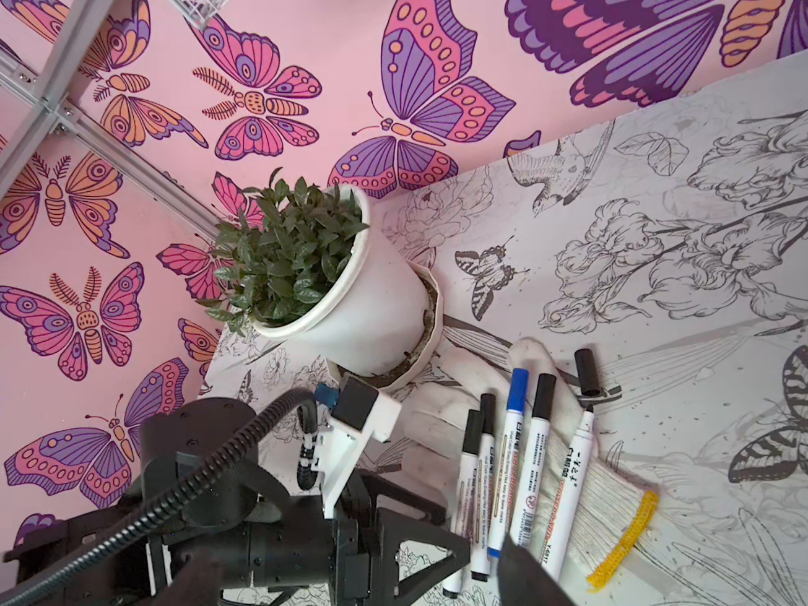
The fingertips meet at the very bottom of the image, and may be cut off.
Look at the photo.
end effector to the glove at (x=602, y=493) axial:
152 mm.
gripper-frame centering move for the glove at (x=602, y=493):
167 mm right, 131 mm down.
